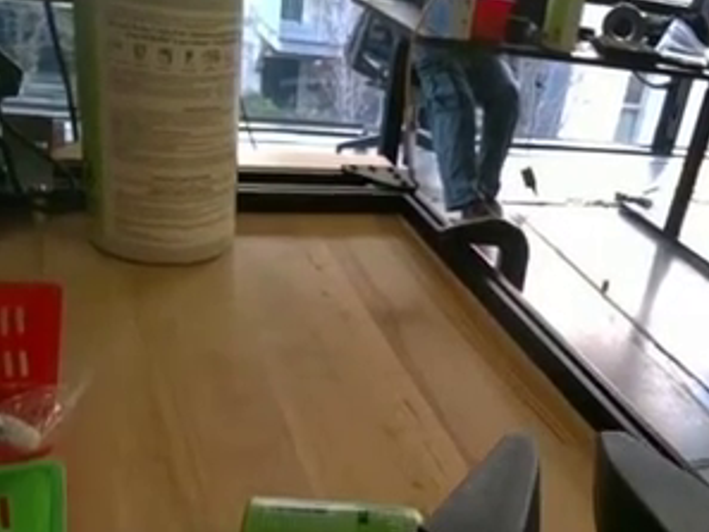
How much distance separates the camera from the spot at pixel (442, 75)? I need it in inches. Approximately 116.3 inches.
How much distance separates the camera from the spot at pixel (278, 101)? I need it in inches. Approximately 141.9 inches.
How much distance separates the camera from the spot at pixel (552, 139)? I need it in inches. Approximately 156.7 inches.
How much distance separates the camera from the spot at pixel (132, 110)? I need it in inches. Approximately 22.5 inches.
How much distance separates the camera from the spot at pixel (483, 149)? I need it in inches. Approximately 120.1 inches.
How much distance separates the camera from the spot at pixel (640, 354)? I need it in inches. Approximately 90.8 inches.
